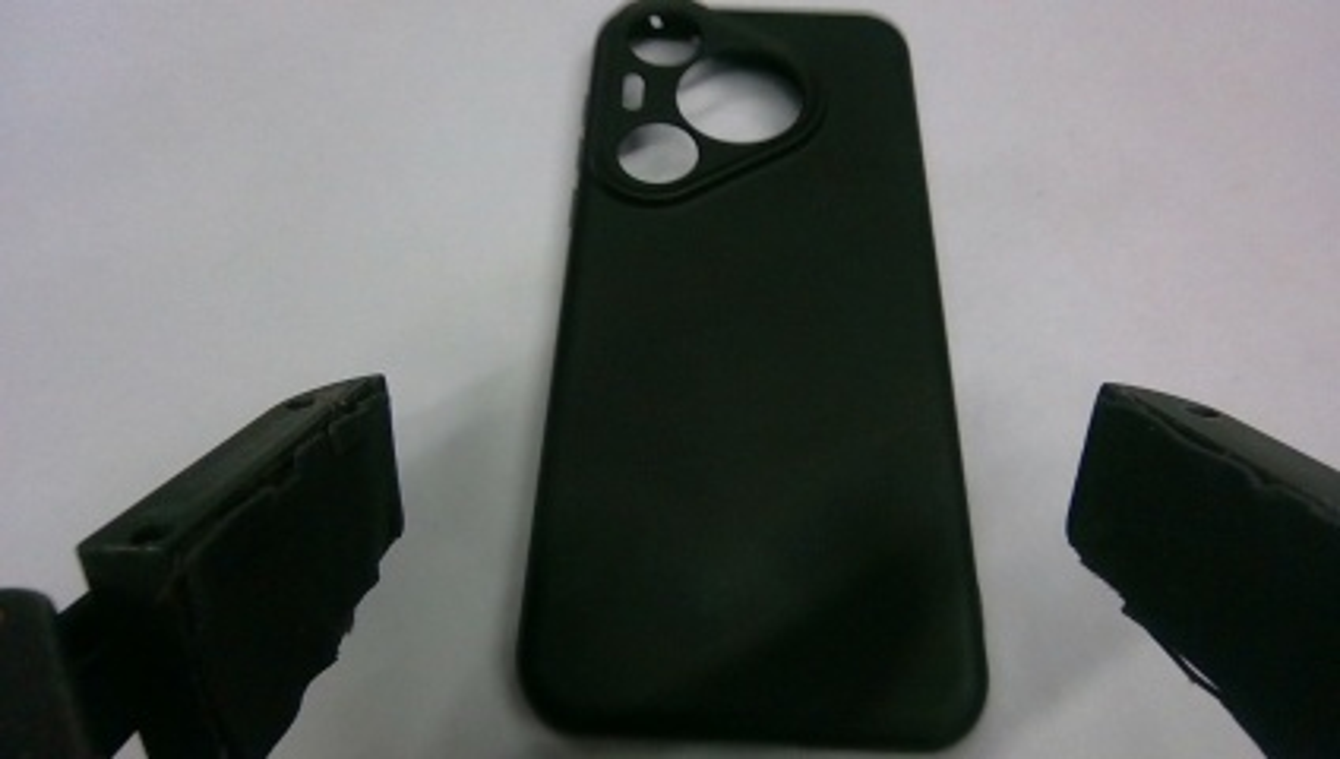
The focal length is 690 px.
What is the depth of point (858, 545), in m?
0.116
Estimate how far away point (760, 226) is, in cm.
14.0
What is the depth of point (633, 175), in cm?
15.6
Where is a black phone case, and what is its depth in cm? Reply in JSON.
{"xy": [750, 608], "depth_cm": 11.3}
